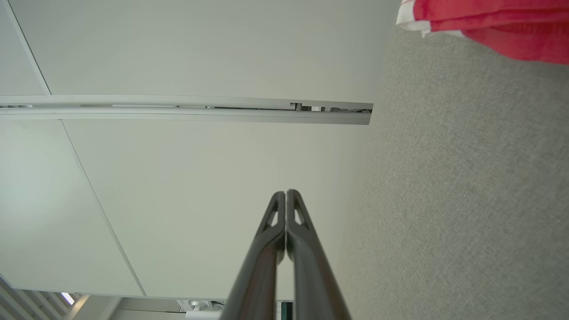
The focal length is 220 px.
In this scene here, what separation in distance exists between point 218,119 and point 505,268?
0.689 m

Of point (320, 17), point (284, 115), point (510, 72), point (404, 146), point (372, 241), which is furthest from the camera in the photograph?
point (284, 115)

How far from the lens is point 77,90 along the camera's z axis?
0.631 meters

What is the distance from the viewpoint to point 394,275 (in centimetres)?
25.6

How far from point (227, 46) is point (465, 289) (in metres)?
0.676

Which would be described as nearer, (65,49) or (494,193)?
(494,193)

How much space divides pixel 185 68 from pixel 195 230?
584 millimetres

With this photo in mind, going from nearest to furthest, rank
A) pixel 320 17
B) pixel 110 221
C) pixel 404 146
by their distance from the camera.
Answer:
1. pixel 404 146
2. pixel 320 17
3. pixel 110 221

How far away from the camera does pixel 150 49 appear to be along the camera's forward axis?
58.6 centimetres

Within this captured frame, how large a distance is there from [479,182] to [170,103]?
0.727 m

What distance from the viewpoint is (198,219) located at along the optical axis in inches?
33.55

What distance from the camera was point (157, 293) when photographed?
104.4 centimetres

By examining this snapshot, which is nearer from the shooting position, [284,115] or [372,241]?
[372,241]

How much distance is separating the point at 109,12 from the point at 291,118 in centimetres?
54.7

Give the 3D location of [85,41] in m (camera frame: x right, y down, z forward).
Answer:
(-0.535, -0.367, 0.567)

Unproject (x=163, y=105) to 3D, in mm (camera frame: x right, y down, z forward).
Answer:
(-362, -216, 655)

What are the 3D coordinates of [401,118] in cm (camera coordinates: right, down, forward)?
(14.4, -7.3, 26.7)

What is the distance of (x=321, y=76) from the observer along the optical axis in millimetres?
628

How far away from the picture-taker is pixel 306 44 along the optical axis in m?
0.586

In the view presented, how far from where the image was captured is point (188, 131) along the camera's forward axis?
0.691 m

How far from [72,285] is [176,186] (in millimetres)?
818

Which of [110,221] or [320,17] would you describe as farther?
[110,221]

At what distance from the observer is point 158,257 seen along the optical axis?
3.086ft
